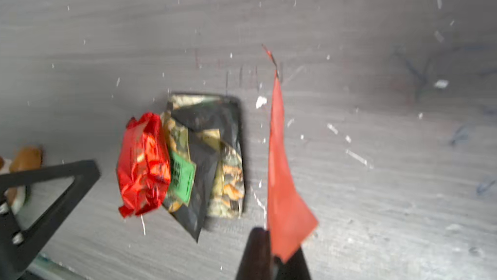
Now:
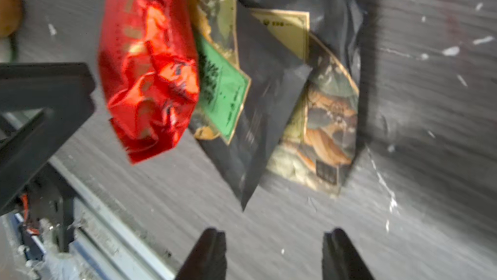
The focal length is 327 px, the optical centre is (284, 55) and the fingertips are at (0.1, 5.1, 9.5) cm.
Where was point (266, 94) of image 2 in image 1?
[203, 170]
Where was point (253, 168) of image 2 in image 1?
[200, 215]
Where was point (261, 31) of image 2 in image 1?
[199, 141]
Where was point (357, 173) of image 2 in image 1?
[248, 203]
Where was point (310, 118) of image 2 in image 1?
[224, 179]
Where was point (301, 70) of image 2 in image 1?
[216, 154]
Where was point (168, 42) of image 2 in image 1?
[155, 153]
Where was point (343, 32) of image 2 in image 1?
[232, 136]
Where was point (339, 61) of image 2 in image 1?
[233, 149]
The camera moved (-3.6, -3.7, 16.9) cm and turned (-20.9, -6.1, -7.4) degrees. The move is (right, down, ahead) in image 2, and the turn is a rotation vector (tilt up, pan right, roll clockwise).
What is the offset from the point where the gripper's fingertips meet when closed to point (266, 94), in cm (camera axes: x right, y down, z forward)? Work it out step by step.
Match in image 1: (203, 170)
Lens distortion: small, but non-square pixels can throw off triangulation
Depth by eye ≈ 12.6 cm
Right of the camera = (x − centre x) × depth / focal length = (266 − 284) × 12.6 / 327 = -0.7 cm
Down from the camera = (y − centre y) × depth / focal length = (94 − 55) × 12.6 / 327 = 1.5 cm
From the fingertips = (right, down, depth) − fingertips = (-0.7, 1.5, 12.6) − (0.1, 5.1, 9.5) = (-0.8, -3.6, 3.1) cm
Between the fingers? no
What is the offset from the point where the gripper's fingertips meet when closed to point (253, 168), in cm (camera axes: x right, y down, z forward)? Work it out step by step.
Match in image 1: (200, 215)
Lens distortion: small, but non-square pixels can throw off triangulation
Depth by eye ≈ 13.8 cm
Right of the camera ≈ -1.3 cm
Down from the camera ≈ 4.4 cm
From the fingertips = (right, down, depth) − fingertips = (-1.3, 4.4, 13.8) − (0.1, 5.1, 9.5) = (-1.4, -0.7, 4.3) cm
Between the fingers? no
